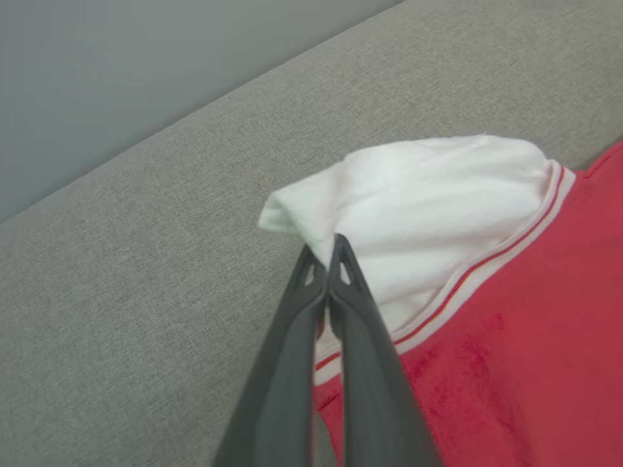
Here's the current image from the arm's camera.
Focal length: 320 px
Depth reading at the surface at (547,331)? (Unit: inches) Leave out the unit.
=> 6.4
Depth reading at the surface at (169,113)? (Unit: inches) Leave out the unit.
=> 17.8
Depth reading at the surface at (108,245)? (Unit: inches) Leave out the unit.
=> 8.0
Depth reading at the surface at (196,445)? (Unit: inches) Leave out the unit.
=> 6.3
